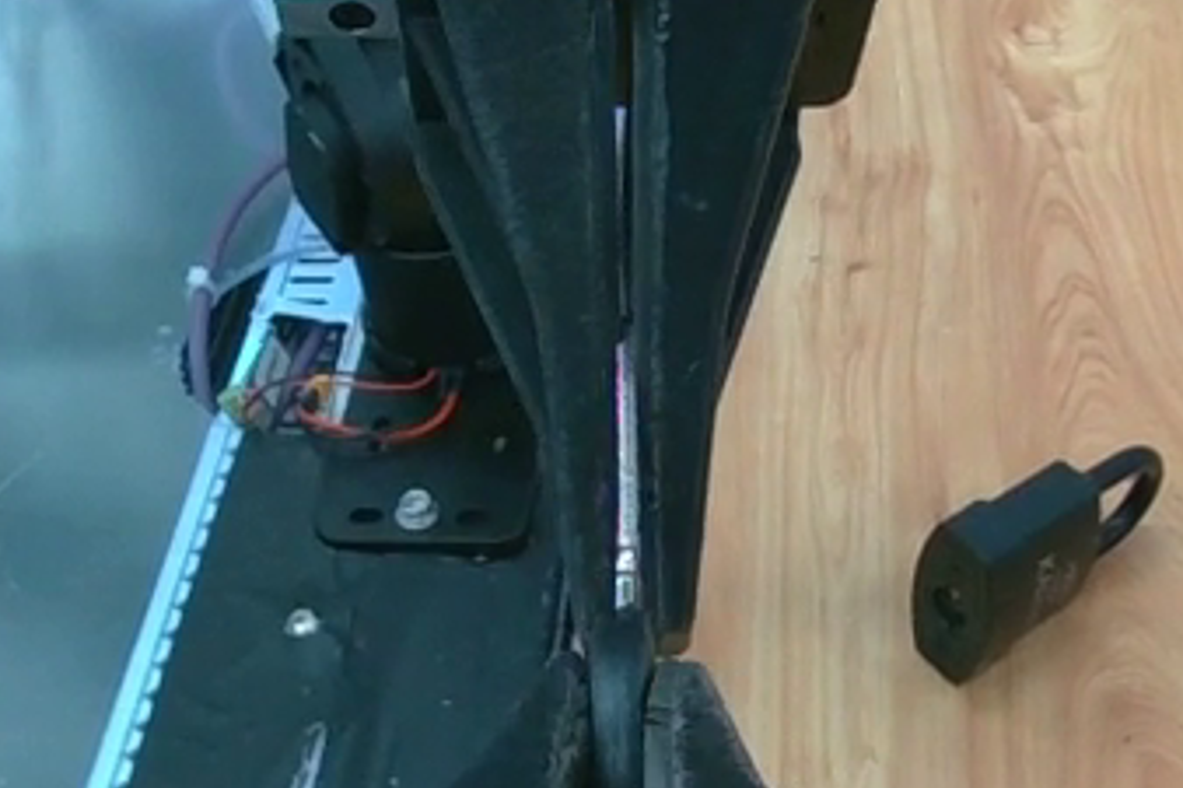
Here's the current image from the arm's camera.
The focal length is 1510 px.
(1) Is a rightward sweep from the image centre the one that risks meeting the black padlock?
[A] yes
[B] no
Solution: A
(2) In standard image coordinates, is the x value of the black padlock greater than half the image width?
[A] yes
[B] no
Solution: A
